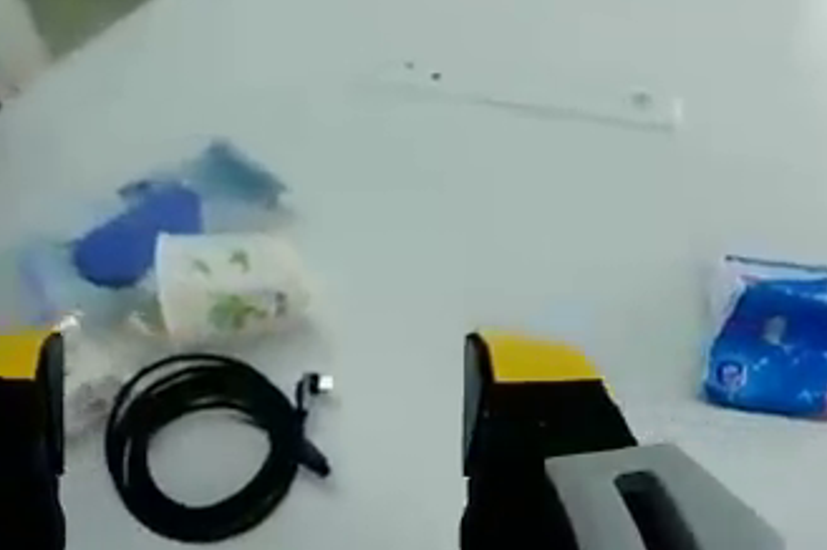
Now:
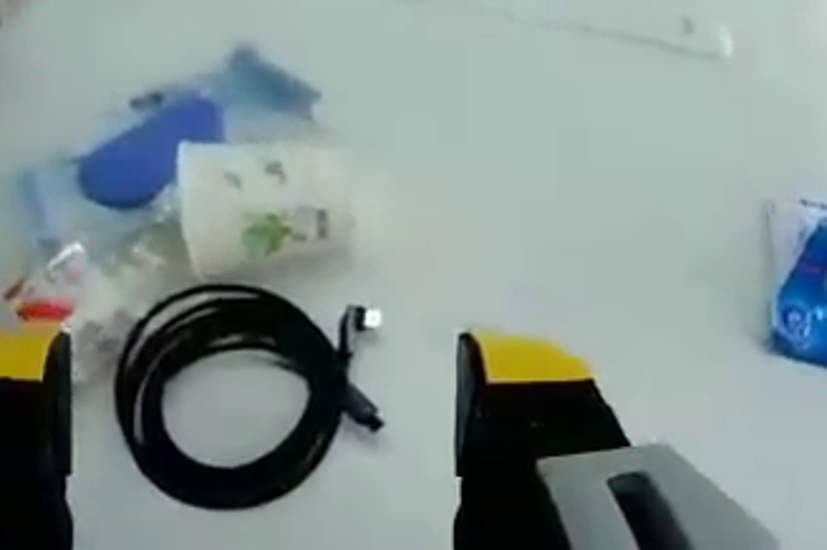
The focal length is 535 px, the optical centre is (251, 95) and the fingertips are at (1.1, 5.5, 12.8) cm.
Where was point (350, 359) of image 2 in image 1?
[306, 417]
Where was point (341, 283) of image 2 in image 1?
[298, 354]
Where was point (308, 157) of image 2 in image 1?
[270, 247]
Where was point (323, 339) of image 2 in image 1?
[284, 400]
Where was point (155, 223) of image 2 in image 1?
[138, 302]
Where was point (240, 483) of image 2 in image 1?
[213, 519]
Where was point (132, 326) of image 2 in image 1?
[120, 389]
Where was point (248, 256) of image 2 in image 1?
[217, 330]
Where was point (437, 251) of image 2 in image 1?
[385, 323]
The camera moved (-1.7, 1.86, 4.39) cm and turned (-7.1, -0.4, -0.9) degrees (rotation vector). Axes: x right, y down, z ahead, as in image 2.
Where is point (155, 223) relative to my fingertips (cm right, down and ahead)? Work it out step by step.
Same point in image 1: (138, 302)
Lens distortion: too large to triangulate
Depth ≈ 30.2 cm
Right of the camera ≈ -5.6 cm
Down from the camera ≈ 7.5 cm
Offset = (right, down, depth) - fingertips = (-5.6, 7.5, 30.2) - (1.1, 5.5, 12.8) = (-6.7, 2.0, 17.4) cm
Would closing now pinch that exact spot? no
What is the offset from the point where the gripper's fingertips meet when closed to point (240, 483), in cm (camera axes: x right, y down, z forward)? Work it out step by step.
Same point in image 1: (213, 519)
Lens distortion: too large to triangulate
Depth ≈ 18.2 cm
Right of the camera ≈ -0.5 cm
Down from the camera ≈ 16.4 cm
Offset = (right, down, depth) - fingertips = (-0.5, 16.4, 18.2) - (1.1, 5.5, 12.8) = (-1.6, 10.9, 5.4) cm
Would closing now pinch that exact spot? no
